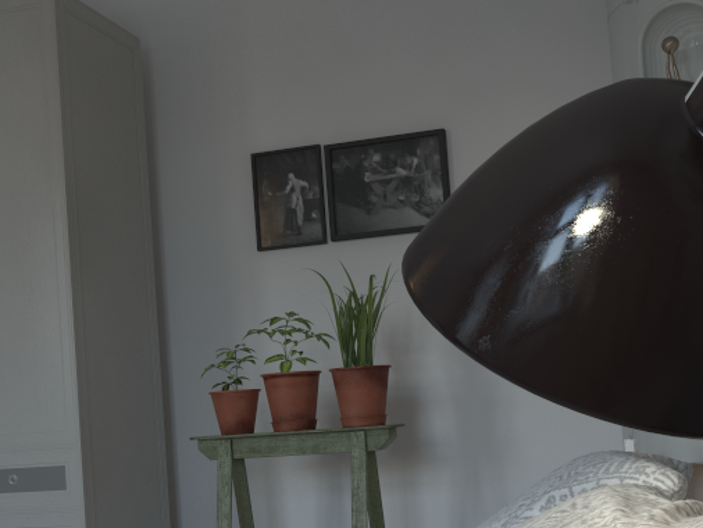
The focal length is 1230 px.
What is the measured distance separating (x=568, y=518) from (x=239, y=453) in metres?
2.73

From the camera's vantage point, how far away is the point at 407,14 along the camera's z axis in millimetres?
4243

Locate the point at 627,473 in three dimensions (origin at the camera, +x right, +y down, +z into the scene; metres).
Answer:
(0.29, 0.22, 1.31)

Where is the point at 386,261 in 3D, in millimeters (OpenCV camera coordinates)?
(118, -5, 4178)

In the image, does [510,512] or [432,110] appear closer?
[510,512]

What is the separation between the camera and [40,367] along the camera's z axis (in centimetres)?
367

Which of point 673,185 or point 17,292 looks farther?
point 17,292

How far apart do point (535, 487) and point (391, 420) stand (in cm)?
268

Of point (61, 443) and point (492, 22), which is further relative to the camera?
point (492, 22)

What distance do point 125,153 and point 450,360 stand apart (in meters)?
1.29

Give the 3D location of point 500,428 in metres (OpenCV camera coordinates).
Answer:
(0.49, 0.54, 4.02)

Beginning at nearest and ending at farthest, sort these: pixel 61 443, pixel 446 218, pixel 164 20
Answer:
pixel 446 218 → pixel 61 443 → pixel 164 20

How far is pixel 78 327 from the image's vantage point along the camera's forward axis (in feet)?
12.1

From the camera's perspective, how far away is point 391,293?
164 inches

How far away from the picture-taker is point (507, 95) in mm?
4124

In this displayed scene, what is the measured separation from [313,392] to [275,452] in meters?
0.21

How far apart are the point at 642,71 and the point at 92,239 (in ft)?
5.59

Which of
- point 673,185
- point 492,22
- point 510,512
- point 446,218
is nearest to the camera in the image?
point 673,185

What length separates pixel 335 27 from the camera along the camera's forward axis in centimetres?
431

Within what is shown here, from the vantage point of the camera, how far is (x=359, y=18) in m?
4.29

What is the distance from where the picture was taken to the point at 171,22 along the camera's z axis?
4477mm

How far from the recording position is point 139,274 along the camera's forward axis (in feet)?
13.6

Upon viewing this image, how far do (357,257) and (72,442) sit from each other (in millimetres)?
1177
